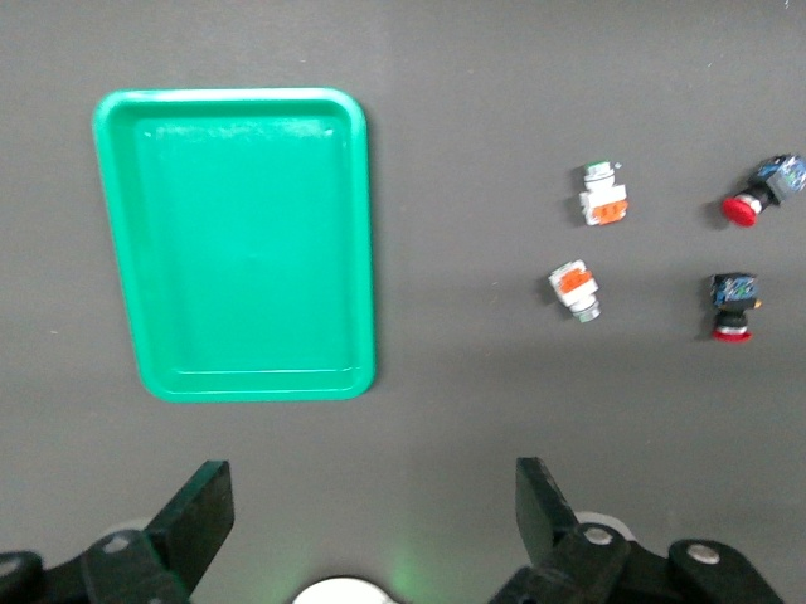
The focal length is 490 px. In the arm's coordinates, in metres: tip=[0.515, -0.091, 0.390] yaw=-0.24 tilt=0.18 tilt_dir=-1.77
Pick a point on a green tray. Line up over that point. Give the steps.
Green tray: at (236, 189)
Where the gripper would land: (394, 271)
Gap right in the picture: about -0.166 m
Gap up in the picture: about 0.093 m
Picture right, in the arm's axes = (cos(yaw), sin(yaw)) = (cos(-0.24), sin(-0.24)) = (0.971, -0.238)
Picture up, in the arm's axes = (-sin(yaw), cos(yaw)) = (0.238, 0.971)
Move = gap right * picture right + gap up * picture up = -0.166 * (0.971, -0.238) + 0.093 * (0.238, 0.971) = (-0.139, 0.130) m
Goal = tip + move = (0.515, -0.091) + (-0.139, 0.130) = (0.376, 0.039) m
Length of the move = sqrt((-0.139)^2 + 0.130^2) = 0.190 m
Lined up already (within 0.02 m)? 0.190 >= 0.02, so no
